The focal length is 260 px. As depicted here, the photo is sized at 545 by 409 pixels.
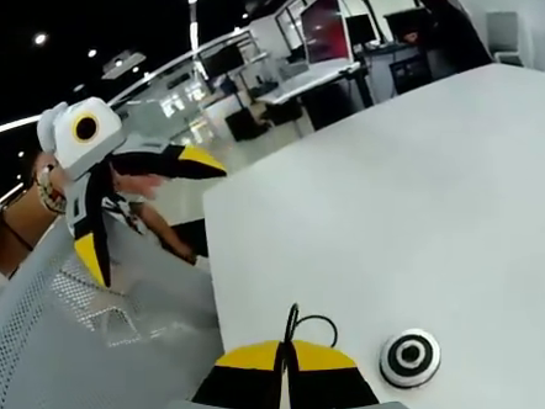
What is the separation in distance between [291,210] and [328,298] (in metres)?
0.166

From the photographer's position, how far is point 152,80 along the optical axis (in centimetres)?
440.8

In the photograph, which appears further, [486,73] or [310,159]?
[486,73]

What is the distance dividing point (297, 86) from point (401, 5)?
339.7cm

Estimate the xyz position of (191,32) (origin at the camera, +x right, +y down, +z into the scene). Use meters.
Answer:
(-1.525, -3.158, 3.878)

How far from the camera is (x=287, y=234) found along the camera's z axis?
0.323 meters

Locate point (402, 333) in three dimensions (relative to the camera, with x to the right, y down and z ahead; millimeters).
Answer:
(89, 89, 148)

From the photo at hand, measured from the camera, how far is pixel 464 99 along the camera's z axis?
1.489ft

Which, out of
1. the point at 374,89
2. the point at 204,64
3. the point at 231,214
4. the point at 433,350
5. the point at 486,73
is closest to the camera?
the point at 433,350

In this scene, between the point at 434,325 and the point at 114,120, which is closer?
the point at 434,325

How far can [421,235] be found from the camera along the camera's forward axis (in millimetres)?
230

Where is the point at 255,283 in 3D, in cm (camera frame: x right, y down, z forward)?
(-1.9, 8.6, 27.4)

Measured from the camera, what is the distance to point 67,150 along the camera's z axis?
0.184 meters

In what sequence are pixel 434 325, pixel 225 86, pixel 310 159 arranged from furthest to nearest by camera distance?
pixel 225 86 > pixel 310 159 > pixel 434 325

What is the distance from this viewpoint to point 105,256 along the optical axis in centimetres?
17.4

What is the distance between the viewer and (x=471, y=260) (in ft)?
0.585

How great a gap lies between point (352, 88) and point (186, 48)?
163.36 inches

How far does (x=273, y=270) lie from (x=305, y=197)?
5.32 inches

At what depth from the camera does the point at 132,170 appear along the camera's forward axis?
0.802 ft

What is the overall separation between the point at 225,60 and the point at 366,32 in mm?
1831

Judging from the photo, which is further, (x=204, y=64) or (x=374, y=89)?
(x=204, y=64)

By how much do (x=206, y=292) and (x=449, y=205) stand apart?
312 millimetres

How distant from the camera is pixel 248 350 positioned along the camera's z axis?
88 millimetres
